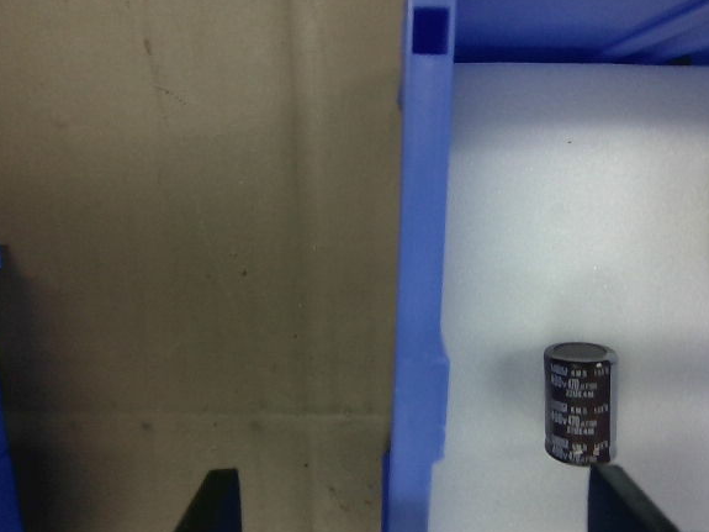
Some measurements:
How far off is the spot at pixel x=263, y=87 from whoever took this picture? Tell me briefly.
The spot at pixel x=263, y=87 sits about 26.2 cm away.
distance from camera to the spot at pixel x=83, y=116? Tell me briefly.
About 26.9 cm from the camera.
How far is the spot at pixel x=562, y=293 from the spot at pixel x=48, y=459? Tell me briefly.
It comes to 27.8 cm.
